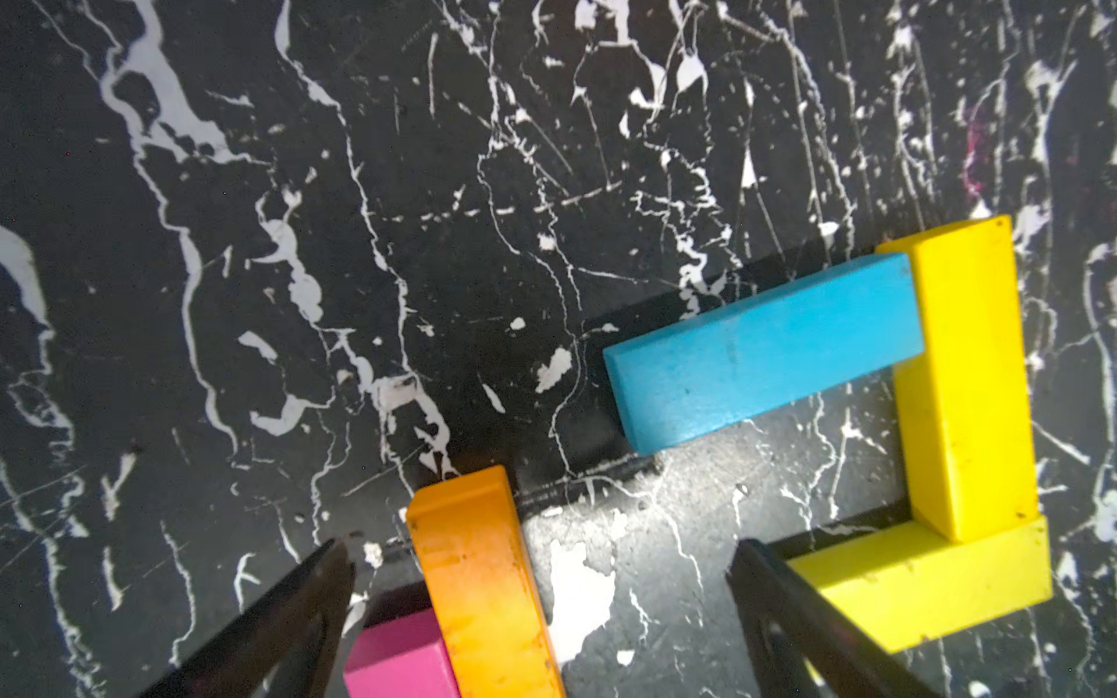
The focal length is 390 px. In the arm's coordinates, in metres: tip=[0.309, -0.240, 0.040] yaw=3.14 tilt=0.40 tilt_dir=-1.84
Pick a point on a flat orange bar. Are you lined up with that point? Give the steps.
Flat orange bar: pixel (483, 579)
Where the gripper would land: (537, 504)
Offset right in the image: about -0.016 m
Offset up in the image: about -0.014 m
Image right, in the arm's axes = (cos(yaw), sin(yaw)) = (cos(3.14), sin(3.14)) = (-1.000, 0.002)
Image up, in the arm's axes = (-sin(yaw), cos(yaw)) = (-0.002, -1.000)
Move = offset right * image right + offset up * image up = -0.016 * (-1.000, 0.002) + (-0.014) * (-0.002, -1.000) = (0.016, 0.014) m
New position = tip + move = (0.309, -0.240) + (0.016, 0.014) = (0.325, -0.226) m
Length of the move = sqrt(0.016^2 + 0.014^2) = 0.021 m
Lined up (within 0.02 m)? 0.021 >= 0.02, so no
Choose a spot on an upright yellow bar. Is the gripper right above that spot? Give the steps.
Upright yellow bar: pixel (967, 374)
Where the gripper would land: (537, 504)
Offset right in the image: about 0.126 m
Offset up in the image: about 0.038 m
Image right, in the arm's axes = (cos(yaw), sin(yaw)) = (cos(3.14), sin(3.14)) = (-1.000, 0.002)
Image up, in the arm's axes = (-sin(yaw), cos(yaw)) = (-0.002, -1.000)
Move = offset right * image right + offset up * image up = 0.126 * (-1.000, 0.002) + 0.038 * (-0.002, -1.000) = (-0.126, -0.038) m
New position = tip + move = (0.309, -0.240) + (-0.126, -0.038) = (0.183, -0.278) m
Length of the move = sqrt((-0.126)^2 + (-0.038)^2) = 0.132 m
Lined up (within 0.02 m)? 0.132 >= 0.02, so no
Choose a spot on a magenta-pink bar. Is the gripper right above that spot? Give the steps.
Magenta-pink bar: pixel (398, 657)
Where the gripper would land: (537, 504)
Offset right in the image: about -0.041 m
Offset up in the image: about -0.036 m
Image right, in the arm's axes = (cos(yaw), sin(yaw)) = (cos(3.14), sin(3.14)) = (-1.000, 0.002)
Image up, in the arm's axes = (-sin(yaw), cos(yaw)) = (-0.002, -1.000)
Move = offset right * image right + offset up * image up = -0.041 * (-1.000, 0.002) + (-0.036) * (-0.002, -1.000) = (0.041, 0.036) m
New position = tip + move = (0.309, -0.240) + (0.041, 0.036) = (0.350, -0.204) m
Length of the move = sqrt(0.041^2 + 0.036^2) = 0.055 m
Lined up (within 0.02 m)? 0.055 >= 0.02, so no
